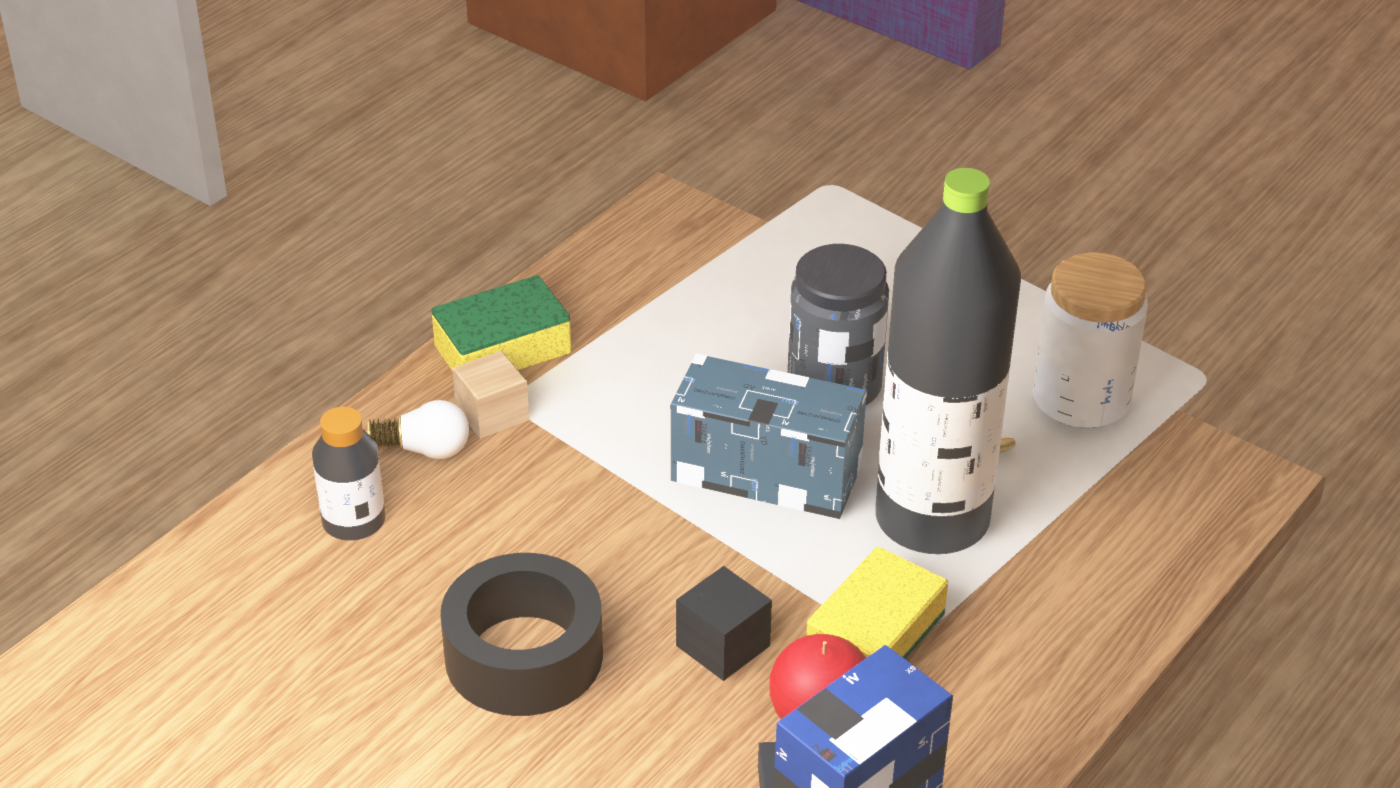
I'm trying to figure out if the spot at [1271, 307] or the bottle @ [348, 476] is closer to the camera. Which? Answer: bottle @ [348, 476]
Depth of the sponge @ [883, 605] from the viewer (m)? Just the number. Answer: 1.61
Tell me the distance from the viewpoint to the spot at [809, 275]. [m] Just the number. Answer: 1.76
Please tell me the depth of the box @ [767, 435] as seen from the camera. [m] Just the number. Answer: 1.69
Distance of the box @ [767, 435] relative to the sponge @ [883, 605] (m)? Just the number. Answer: 0.17
